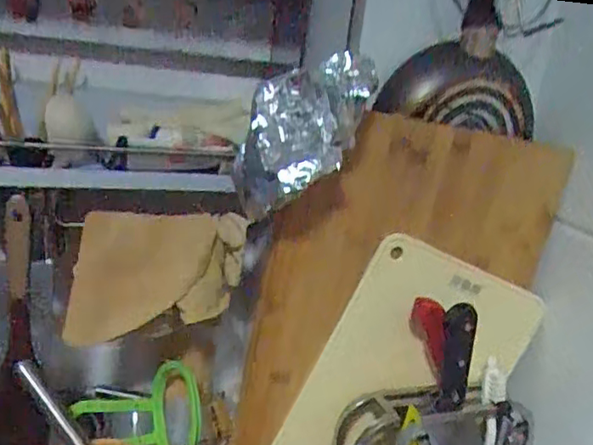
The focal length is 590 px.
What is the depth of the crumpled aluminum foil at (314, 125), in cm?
49.6
